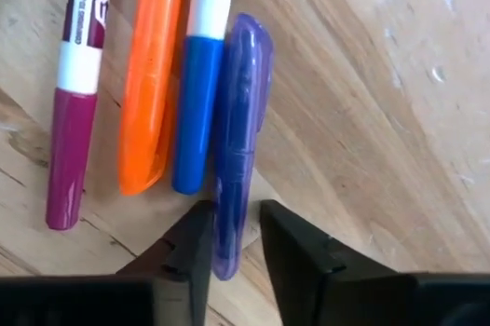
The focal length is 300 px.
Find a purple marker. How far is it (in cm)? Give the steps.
Position in the image: (235, 130)
Edges: (226, 279), (252, 17)
Apparent span = √((252 - 226)² + (279 - 17)²) = 263 px
Real span ≈ 7.7 cm
Distance = focal length · real span / apparent span = 300 · 7.7 / 263 = 8.8 cm
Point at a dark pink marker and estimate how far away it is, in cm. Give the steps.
Position in the image: (74, 121)
Edges: (53, 106), (95, 112)
Apparent span = √((95 - 53)² + (112 - 106)²) = 42 px
Real span ≈ 1.0 cm
Distance = focal length · real span / apparent span = 300 · 1.0 / 42 = 7.1 cm
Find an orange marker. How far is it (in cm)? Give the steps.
Position in the image: (147, 93)
Edges: (124, 89), (175, 95)
Apparent span = √((175 - 124)² + (95 - 89)²) = 51 px
Real span ≈ 1.3 cm
Distance = focal length · real span / apparent span = 300 · 1.3 / 51 = 7.6 cm
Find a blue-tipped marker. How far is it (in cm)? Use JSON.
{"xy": [197, 112], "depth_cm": 7.7}
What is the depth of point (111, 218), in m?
0.10
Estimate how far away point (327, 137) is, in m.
0.09
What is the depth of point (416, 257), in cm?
10.8
